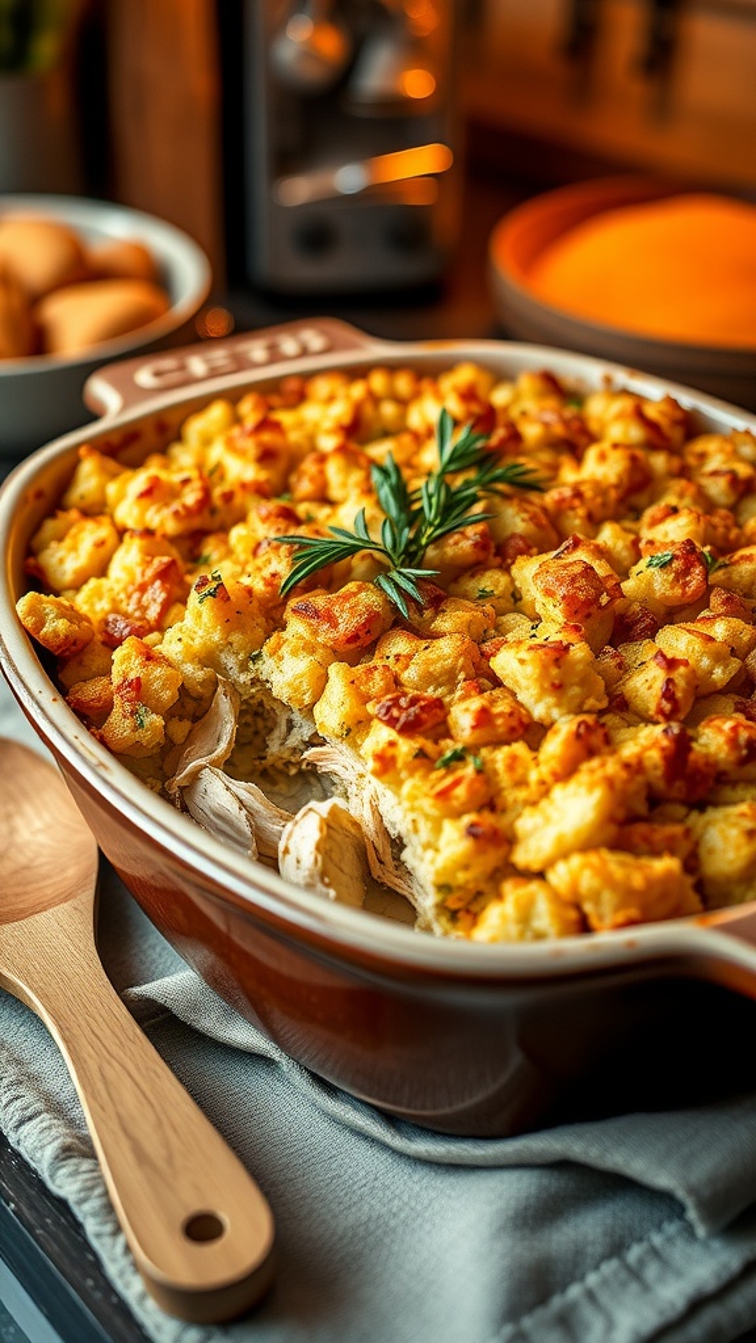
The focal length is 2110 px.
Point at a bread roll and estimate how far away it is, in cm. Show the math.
Position in the image: (97, 312)
Endpoints: (40, 327), (166, 294)
Span in pixels = sqrt((166 - 40)**2 + (327 - 294)**2) = 130 px
True span ~ 6.0 cm
Distance from the camera = focal length * true span / span in pixels = 2110 * 6.0 / 130 = 97.4 cm
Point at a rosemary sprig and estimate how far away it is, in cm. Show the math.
Position in the image: (414, 514)
Endpoints: (281, 596), (521, 463)
Span in pixels = sqrt((521 - 281)**2 + (596 - 463)**2) = 274 px
True span ~ 9.5 cm
Distance from the camera = focal length * true span / span in pixels = 2110 * 9.5 / 274 = 73.2 cm
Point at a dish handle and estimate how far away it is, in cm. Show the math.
Position in the image: (218, 360)
Endpoints: (84, 392), (385, 341)
Span in pixels = sqrt((385 - 84)**2 + (392 - 341)**2) = 305 px
True span ~ 12.3 cm
Distance from the camera = focal length * true span / span in pixels = 2110 * 12.3 / 305 = 85.1 cm
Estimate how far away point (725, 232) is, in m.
1.03
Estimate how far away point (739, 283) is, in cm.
99.6
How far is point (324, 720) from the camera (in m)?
0.67
